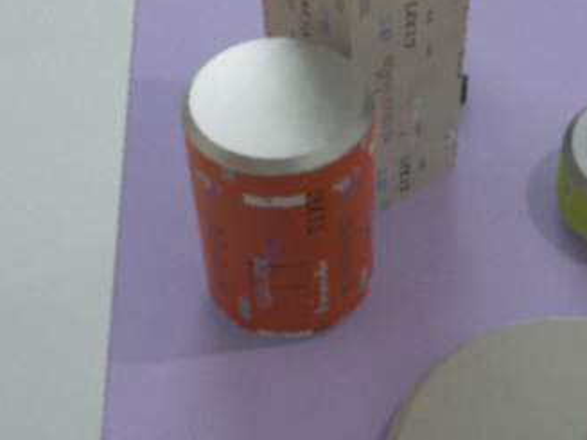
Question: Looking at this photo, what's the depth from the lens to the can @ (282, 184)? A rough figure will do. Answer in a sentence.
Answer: The estimated depth of the can @ (282, 184) from the camera is 44 cm.

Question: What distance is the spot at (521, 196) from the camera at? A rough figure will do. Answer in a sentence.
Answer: The spot at (521, 196) appears at a camera distance of 57 cm.

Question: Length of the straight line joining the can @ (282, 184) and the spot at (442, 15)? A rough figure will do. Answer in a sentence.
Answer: A string stretched from the can @ (282, 184) to the spot at (442, 15) would measure 11 cm.

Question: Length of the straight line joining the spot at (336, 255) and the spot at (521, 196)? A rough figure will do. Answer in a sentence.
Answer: Going straight from the spot at (336, 255) to the spot at (521, 196) covers 13 cm.

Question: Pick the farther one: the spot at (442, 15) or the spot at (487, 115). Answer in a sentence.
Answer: Between the spot at (442, 15) and the spot at (487, 115), the object deeper in the scene is the spot at (487, 115).

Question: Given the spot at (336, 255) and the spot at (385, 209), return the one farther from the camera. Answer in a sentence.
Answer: From the camera's viewpoint, the farther of the spot at (336, 255) and the spot at (385, 209) is the spot at (385, 209).

